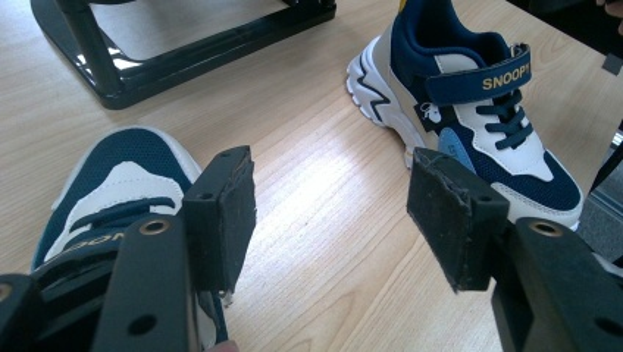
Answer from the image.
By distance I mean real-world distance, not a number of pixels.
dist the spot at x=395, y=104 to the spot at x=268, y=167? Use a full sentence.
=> In the real scene, the spot at x=395, y=104 and the spot at x=268, y=167 are separated by 11.6 cm, point to point.
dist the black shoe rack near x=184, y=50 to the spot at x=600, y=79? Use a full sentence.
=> In the real scene, the black shoe rack near x=184, y=50 and the spot at x=600, y=79 are separated by 49.3 cm, point to point.
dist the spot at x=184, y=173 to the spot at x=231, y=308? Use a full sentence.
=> In the real scene, the spot at x=184, y=173 and the spot at x=231, y=308 are separated by 8.4 cm, point to point.
